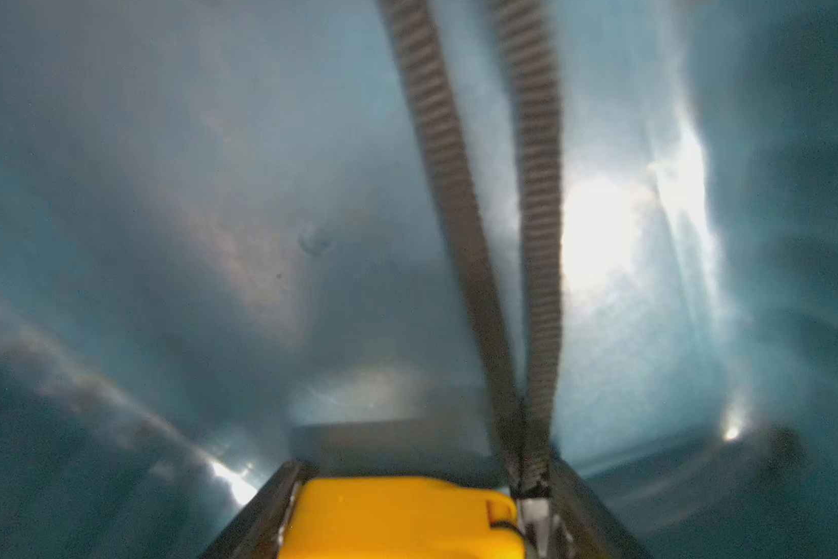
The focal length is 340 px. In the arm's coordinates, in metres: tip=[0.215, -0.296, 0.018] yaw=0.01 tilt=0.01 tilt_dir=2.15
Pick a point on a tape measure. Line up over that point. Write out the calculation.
Tape measure: at (401, 519)
Where the gripper would land: (399, 463)
Offset right in the picture: about 0.001 m
Offset up in the picture: about 0.006 m (measured in the arm's xy plane; from this camera angle, the point appears below the landing spot)
Picture right, in the arm's axes = (cos(yaw), sin(yaw)) = (cos(0.01), sin(0.01)) = (1.000, 0.010)
Picture up, in the arm's axes = (-sin(yaw), cos(yaw)) = (-0.010, 1.000)
Move = offset right * picture right + offset up * picture up = 0.001 * (1.000, 0.010) + 0.006 * (-0.010, 1.000) = (0.001, 0.006) m
Goal = tip + move = (0.215, -0.296) + (0.001, 0.006) = (0.216, -0.290) m
Length of the move = sqrt(0.001^2 + 0.006^2) = 0.006 m
Lined up before moving (within 0.02 m)? 0.006 < 0.02, so yes
